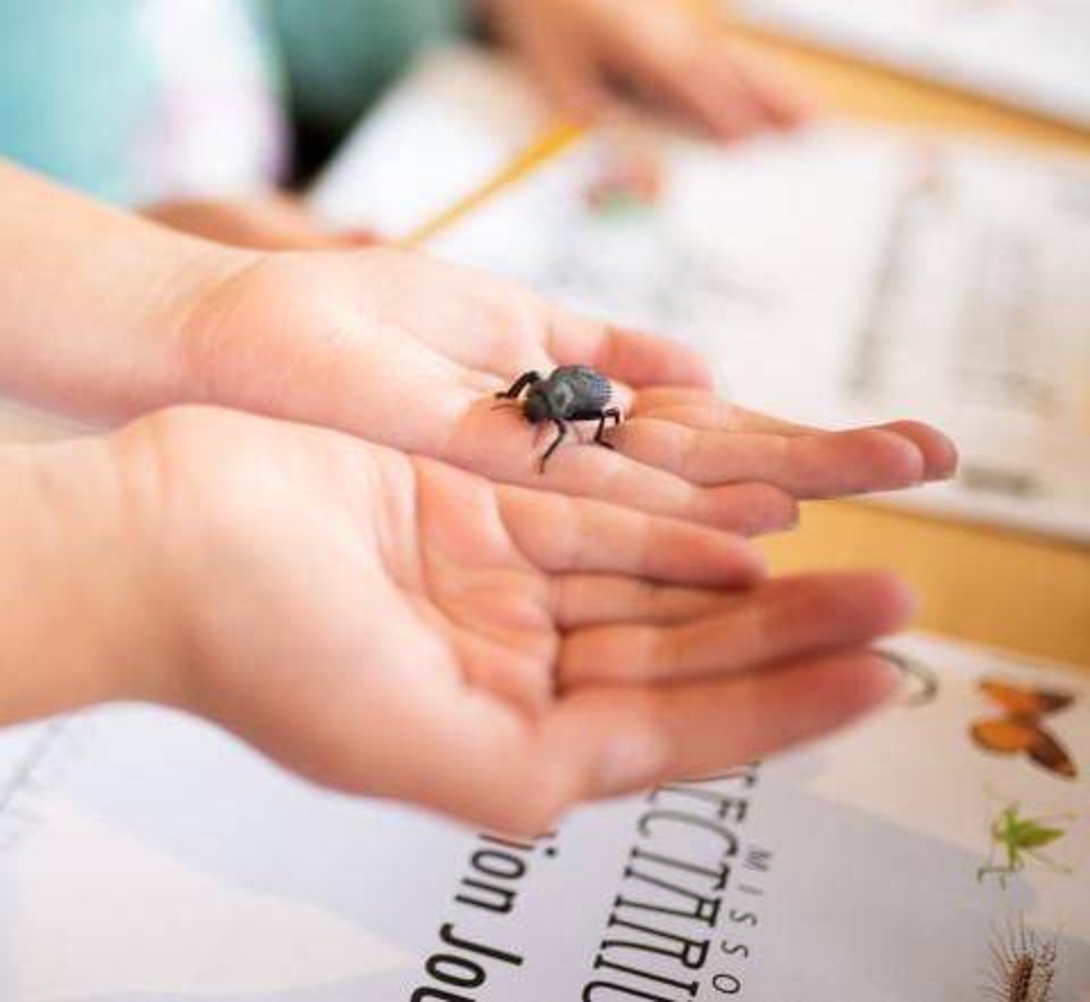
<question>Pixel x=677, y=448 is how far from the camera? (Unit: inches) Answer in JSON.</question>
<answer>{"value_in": 11.2}</answer>
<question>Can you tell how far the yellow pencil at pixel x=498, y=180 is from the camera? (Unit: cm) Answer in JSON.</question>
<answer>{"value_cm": 44.1}</answer>
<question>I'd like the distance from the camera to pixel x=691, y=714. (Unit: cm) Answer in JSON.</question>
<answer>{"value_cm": 24.8}</answer>
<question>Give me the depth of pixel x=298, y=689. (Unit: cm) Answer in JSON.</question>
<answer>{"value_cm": 25.1}</answer>
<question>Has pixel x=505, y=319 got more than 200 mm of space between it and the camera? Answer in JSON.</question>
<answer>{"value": true}</answer>
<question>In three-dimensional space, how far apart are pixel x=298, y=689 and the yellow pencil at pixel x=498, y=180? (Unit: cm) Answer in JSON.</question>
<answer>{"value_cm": 21.8}</answer>
